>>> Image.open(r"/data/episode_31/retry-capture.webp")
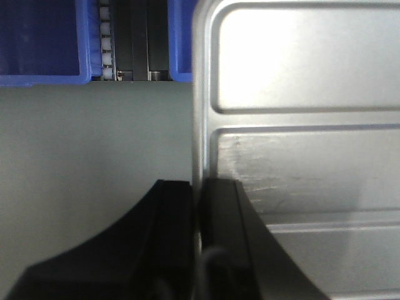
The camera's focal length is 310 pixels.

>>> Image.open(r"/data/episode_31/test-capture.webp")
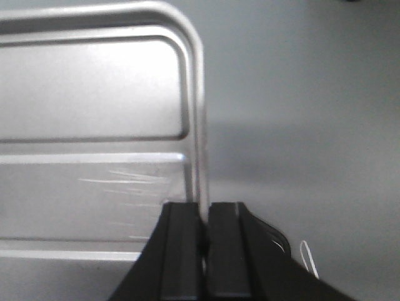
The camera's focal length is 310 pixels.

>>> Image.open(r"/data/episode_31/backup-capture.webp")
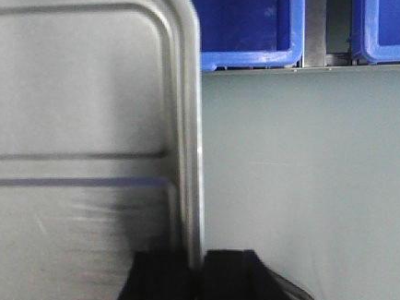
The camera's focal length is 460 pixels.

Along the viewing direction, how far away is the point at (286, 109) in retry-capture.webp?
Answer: 4.7 inches
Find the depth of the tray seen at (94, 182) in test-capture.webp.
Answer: 5.1 inches
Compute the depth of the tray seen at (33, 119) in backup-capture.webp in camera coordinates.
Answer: 4.8 inches
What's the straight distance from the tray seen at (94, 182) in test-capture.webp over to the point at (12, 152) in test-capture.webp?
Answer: 1.4 inches
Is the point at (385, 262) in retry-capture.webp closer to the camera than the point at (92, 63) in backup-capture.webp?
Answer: nope
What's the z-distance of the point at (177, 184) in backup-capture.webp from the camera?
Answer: 4.9 inches
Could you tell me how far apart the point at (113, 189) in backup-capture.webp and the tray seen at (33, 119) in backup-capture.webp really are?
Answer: 1.1 inches
